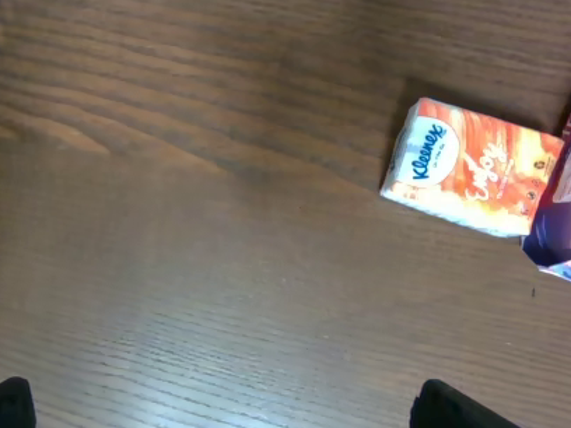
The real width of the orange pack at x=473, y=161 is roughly 7.5cm.
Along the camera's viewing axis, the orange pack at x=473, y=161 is 22.9cm out.
